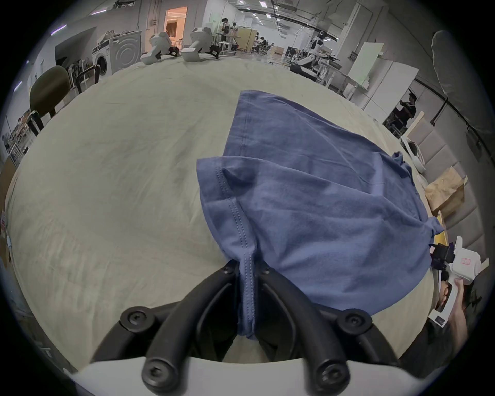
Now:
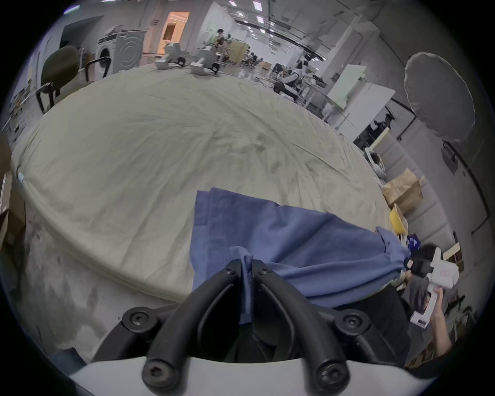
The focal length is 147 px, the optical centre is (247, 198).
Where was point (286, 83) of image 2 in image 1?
[302, 65]
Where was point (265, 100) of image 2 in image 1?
[282, 80]
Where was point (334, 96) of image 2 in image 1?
[355, 75]
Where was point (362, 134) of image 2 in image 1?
[389, 117]
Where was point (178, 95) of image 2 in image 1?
[146, 92]
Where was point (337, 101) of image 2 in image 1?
[359, 81]
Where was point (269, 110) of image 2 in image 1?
[290, 93]
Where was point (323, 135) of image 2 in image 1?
[363, 125]
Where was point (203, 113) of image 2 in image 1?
[171, 115]
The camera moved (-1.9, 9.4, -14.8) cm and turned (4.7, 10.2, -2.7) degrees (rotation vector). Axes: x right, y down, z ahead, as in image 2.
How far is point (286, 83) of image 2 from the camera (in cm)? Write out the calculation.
Match in image 1: (302, 65)
Lens distortion: too large to triangulate
Depth ≈ 301.0 cm
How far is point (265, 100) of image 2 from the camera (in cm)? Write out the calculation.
Match in image 1: (282, 80)
Lens distortion: too large to triangulate
Depth ≈ 55.5 cm
